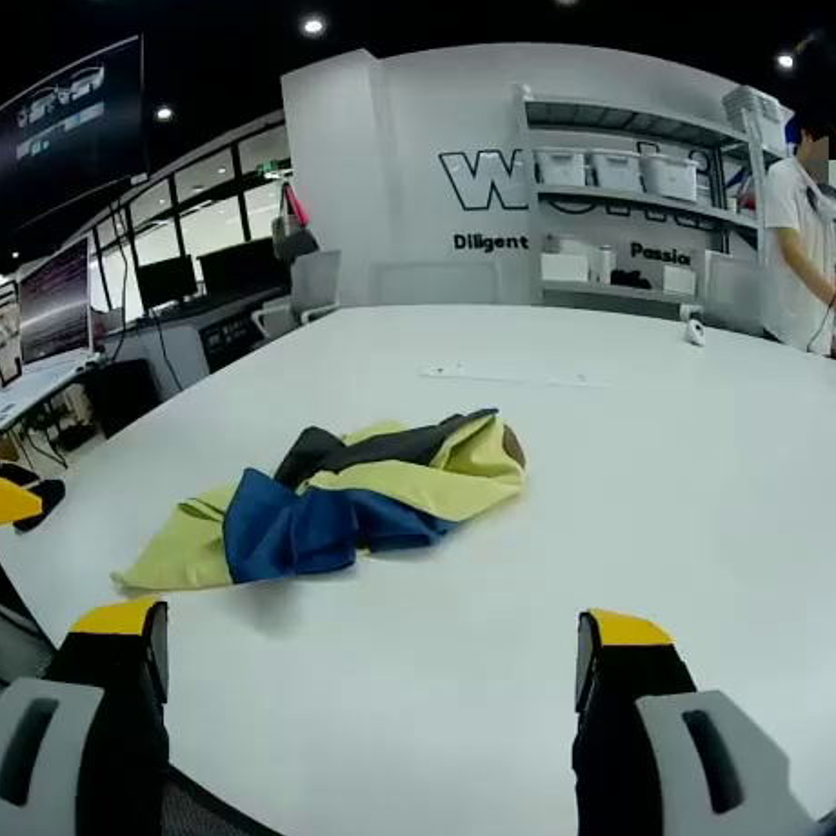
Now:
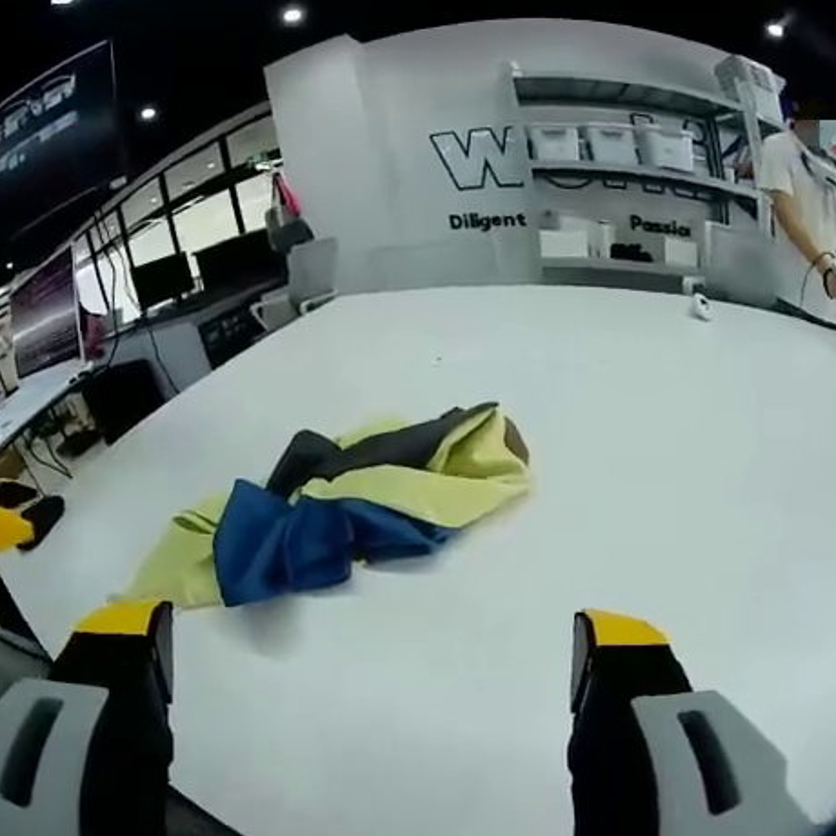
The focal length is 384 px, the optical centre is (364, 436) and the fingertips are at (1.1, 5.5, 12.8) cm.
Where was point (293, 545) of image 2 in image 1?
[298, 532]
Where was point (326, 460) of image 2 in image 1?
[331, 456]
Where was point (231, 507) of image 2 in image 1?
[240, 494]
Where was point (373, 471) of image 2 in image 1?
[379, 465]
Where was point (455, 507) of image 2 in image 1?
[456, 502]
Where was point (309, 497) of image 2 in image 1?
[316, 487]
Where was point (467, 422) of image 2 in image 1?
[468, 426]
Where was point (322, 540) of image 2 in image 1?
[327, 528]
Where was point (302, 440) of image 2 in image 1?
[309, 436]
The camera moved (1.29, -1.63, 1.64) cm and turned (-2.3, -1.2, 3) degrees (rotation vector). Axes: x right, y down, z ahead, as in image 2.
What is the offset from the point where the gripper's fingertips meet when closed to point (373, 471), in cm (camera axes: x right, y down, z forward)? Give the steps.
Match in image 1: (379, 465)
Lens distortion: small
Corrected for the turn = (379, 465) rotated by (2.3, 1.2, -3) degrees = (388, 449)
Parallax in y = 449 − 471 = -22 px
Pixels from centre = 449 − 436 = 13 px
Depth = (focal length × move down − pixels from centre × move ahead) ÷ parallax = (384 × (-1.63) − 13 × 1.64) ÷ (-22) = (-625.92 − 21.32) ÷ (-22) = -647.24 ÷ (-22) = 29.4 cm
Right of the camera = (x − centre x) × depth ÷ focal length = (373 − 364) × 29.4 ÷ 384 = 0.7 cm
Down from the camera = (y − centre y) × depth ÷ focal length = (471 − 436) × 29.4 ÷ 384 = 2.7 cm
Offset = (right, down, depth) − fingertips = (0.7, 2.7, 29.4) − (1.1, 5.5, 12.8) = (-0.4, -2.8, 16.6) cm
Would the fingertips close on that exact spot? no
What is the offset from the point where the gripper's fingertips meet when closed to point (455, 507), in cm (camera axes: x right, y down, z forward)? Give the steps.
Match in image 1: (456, 502)
Lens distortion: small
Corrected for the turn = (456, 502) rotated by (2.3, 1.2, -3) degrees = (467, 481)
Parallax in y = 481 − 507 = -26 px
Pixels from centre = 481 − 436 = 45 px
Depth = (focal length × move down − pixels from centre × move ahead) ÷ parallax = (384 × (-1.63) − 45 × 1.64) ÷ (-26) = (-625.92 − 73.8) ÷ (-26) = -699.72 ÷ (-26) = 26.9 cm
Right of the camera ≈ 6.5 cm
Down from the camera ≈ 5.2 cm
Offset = (right, down, depth) − fingertips = (6.5, 5.2, 26.9) − (1.1, 5.5, 12.8) = (5.4, -0.3, 14.1) cm
Would the fingertips close on that exact spot? no
